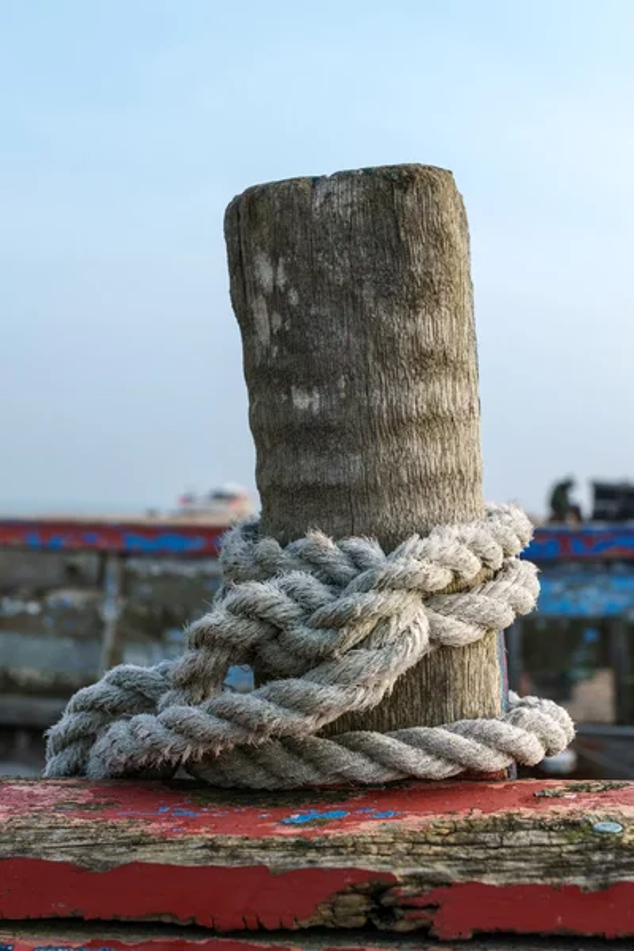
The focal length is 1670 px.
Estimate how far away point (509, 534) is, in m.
1.12
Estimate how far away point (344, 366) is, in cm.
108.3
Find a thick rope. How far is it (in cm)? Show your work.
Location: (322, 668)
Opposite edges: (51, 744), (531, 606)
Apparent size = √((531 - 51)² + (744 - 606)²) = 499 px
True size ≈ 32.0 cm
Distance from the camera = focal length · true size / apparent size = 1670 · 32.0 / 499 = 107.1 cm
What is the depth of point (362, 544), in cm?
107.9
